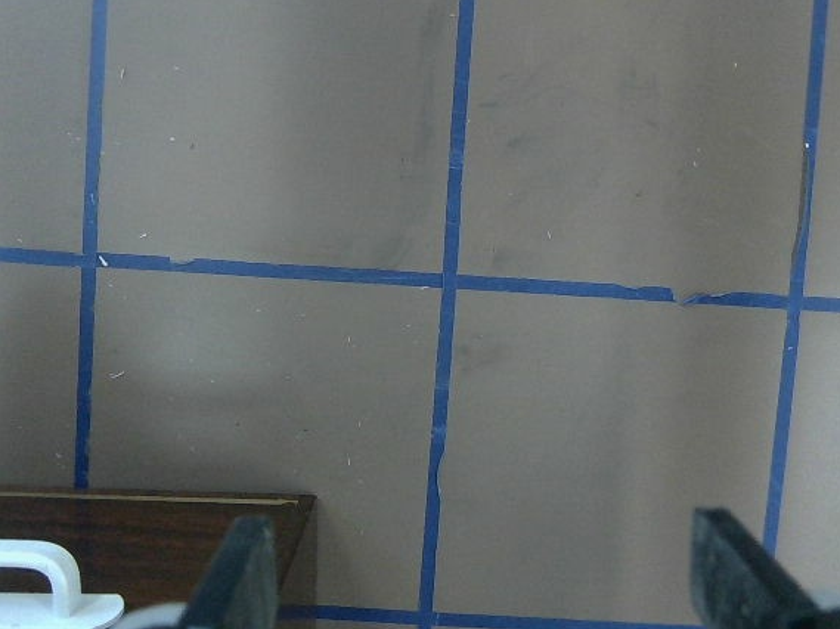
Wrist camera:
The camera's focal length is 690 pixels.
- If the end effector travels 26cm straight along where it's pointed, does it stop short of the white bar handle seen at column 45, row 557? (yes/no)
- No.
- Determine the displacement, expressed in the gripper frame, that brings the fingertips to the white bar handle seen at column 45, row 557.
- Left: 7.3in, down: 3.3in, forward: 5.4in.
